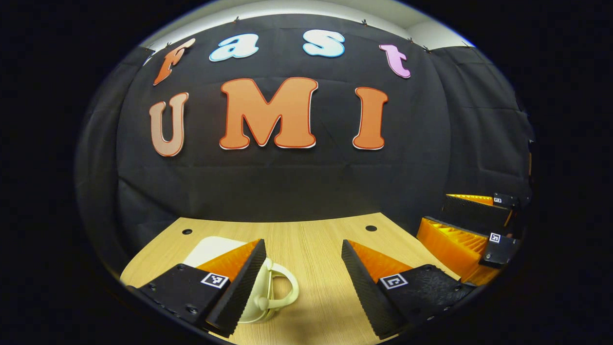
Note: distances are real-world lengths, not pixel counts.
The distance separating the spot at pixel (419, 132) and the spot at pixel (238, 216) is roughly 101.1 centimetres.
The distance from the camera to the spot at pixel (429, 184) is 66.9 centimetres.
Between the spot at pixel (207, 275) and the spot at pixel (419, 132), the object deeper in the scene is the spot at pixel (419, 132).
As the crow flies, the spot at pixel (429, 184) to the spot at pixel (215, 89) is 117.3 centimetres.
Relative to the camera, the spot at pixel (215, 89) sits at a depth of 47.5 centimetres.
